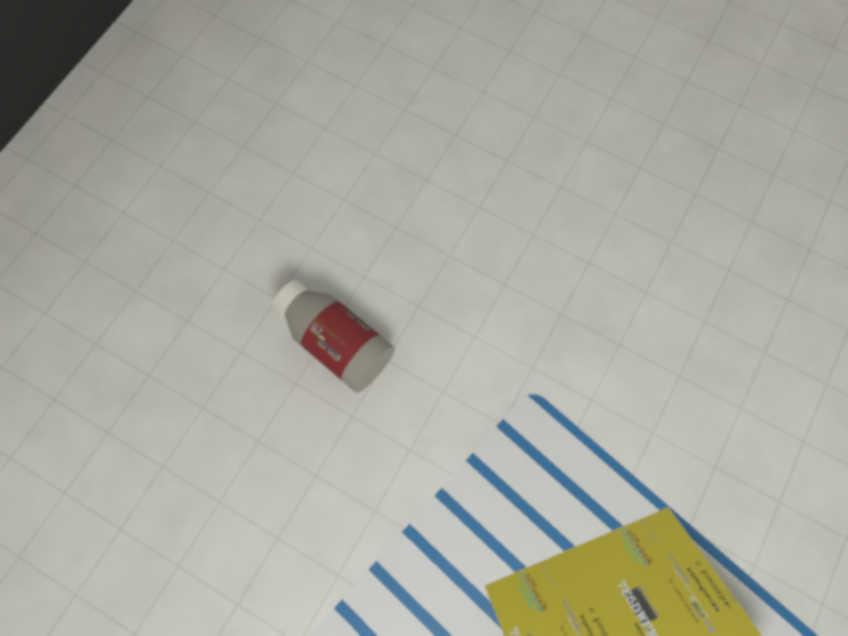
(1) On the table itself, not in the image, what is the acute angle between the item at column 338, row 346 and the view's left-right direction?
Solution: About 40°
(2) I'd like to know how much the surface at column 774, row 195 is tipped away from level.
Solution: About 0°
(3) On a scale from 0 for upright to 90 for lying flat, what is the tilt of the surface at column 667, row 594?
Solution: About 58°
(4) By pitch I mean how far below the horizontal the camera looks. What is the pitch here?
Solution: About 72°
